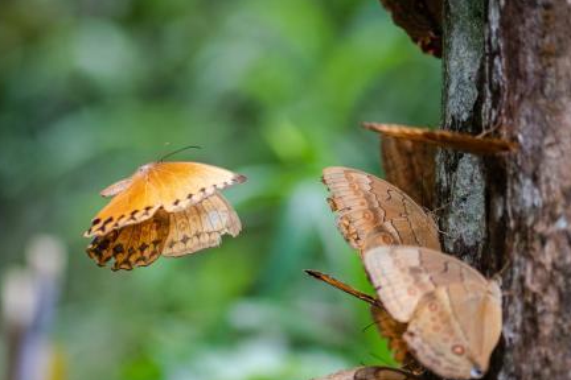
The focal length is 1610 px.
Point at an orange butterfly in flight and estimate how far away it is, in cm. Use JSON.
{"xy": [164, 214], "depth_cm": 55.4}
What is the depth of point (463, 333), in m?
0.476
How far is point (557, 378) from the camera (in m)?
0.495
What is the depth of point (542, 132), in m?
0.506
